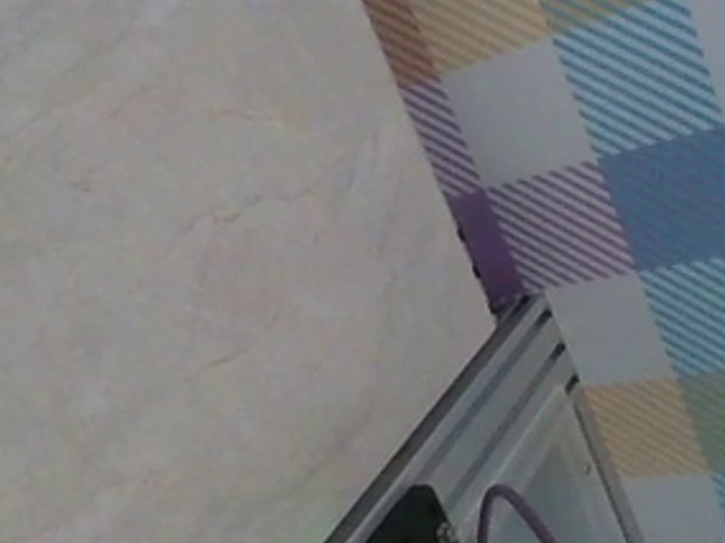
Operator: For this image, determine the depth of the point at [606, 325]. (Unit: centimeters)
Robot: 74.5
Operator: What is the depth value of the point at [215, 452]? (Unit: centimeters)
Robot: 48.0
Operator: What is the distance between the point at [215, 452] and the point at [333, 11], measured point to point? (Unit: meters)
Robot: 0.282
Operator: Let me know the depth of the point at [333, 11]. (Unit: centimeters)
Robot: 61.3
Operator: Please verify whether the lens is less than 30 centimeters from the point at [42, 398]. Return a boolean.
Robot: false
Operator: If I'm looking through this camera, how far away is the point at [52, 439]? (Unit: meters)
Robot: 0.411
